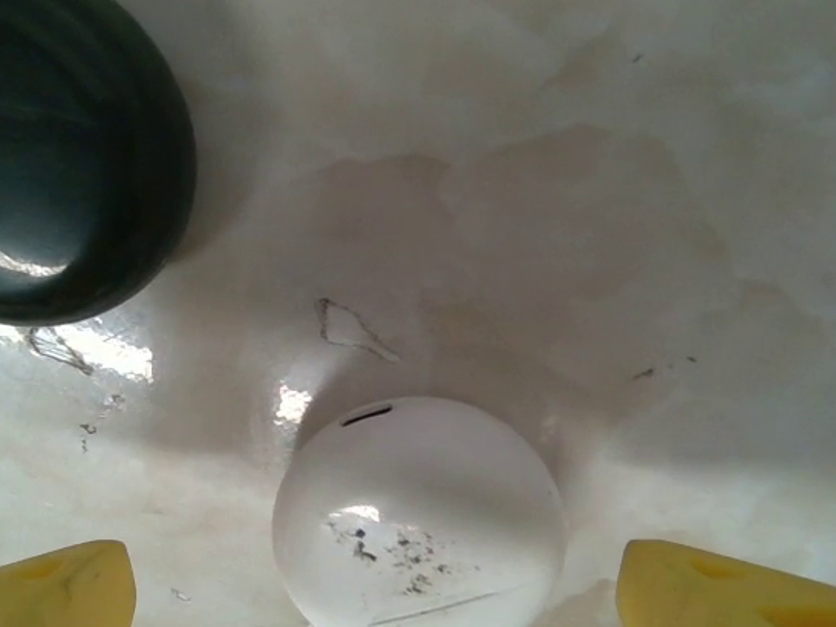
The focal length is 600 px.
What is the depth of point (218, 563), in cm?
12.2
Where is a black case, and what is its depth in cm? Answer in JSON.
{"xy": [28, 143], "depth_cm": 7.3}
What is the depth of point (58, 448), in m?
0.114
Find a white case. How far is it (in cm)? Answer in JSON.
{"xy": [418, 531], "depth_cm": 9.3}
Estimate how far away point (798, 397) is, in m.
0.104
